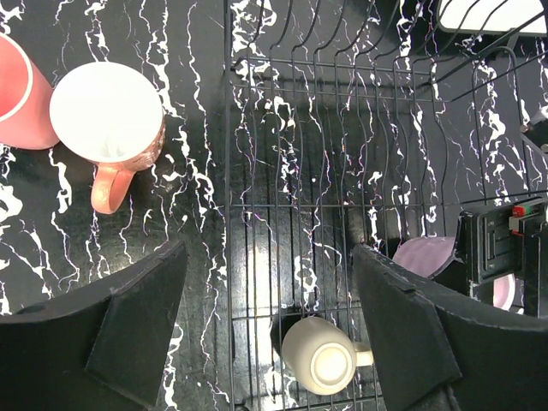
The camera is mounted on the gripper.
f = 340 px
### Robot, how far forward along the gripper's axis is the mug at (105, 106) from your fingertips?
Approximately 15.0 centimetres.

### Robot, how far forward along the gripper's axis is the pink cup at (35, 130) from your fingertips?
Approximately 15.2 centimetres.

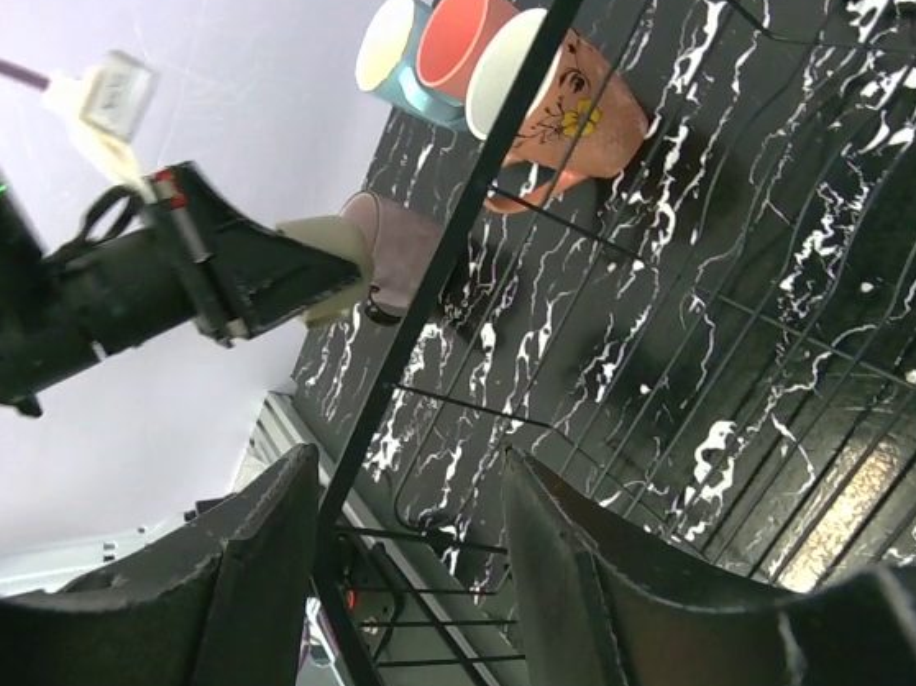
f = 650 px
### Robot, how far forward along the gripper's axis is the terracotta cup at (467, 17) from your fingertips?
Approximately 42.8 centimetres.

### Robot, how far forward along the gripper's axis is the terracotta mug at (562, 114) from your fingertips?
Approximately 27.8 centimetres.

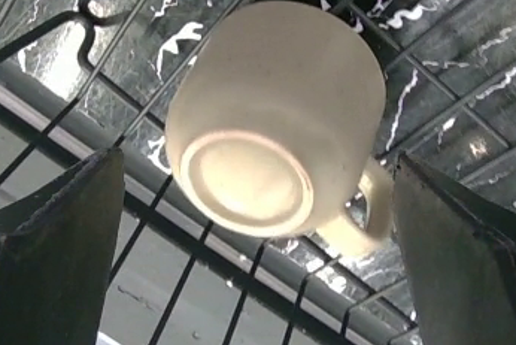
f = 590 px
### Robot, how far forward along the gripper's axis is the mug from your fingertips?
Approximately 1.3 centimetres.

